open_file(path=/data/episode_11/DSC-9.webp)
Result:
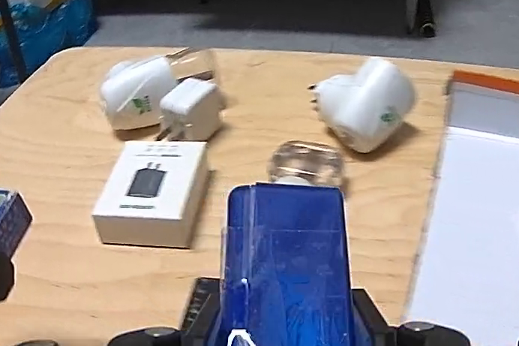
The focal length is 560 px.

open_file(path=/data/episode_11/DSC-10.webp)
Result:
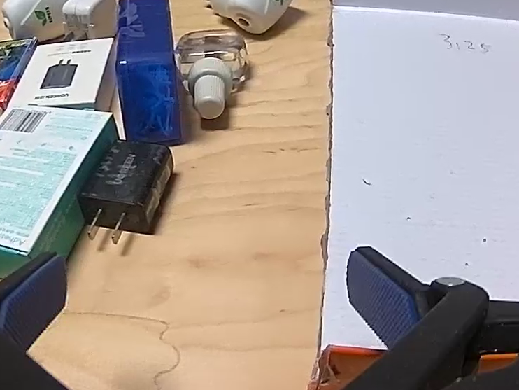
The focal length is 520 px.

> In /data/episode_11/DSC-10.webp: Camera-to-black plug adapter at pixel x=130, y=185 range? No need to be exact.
24 cm from the camera.
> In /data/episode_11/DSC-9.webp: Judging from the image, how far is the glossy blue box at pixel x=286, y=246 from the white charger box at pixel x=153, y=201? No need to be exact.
About 20 cm, straight-line.
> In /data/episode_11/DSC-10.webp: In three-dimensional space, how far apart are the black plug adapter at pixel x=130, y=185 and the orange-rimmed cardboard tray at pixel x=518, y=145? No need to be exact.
21 cm or so.
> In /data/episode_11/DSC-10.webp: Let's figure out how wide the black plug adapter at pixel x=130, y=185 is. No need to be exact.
Looks like 4 cm.
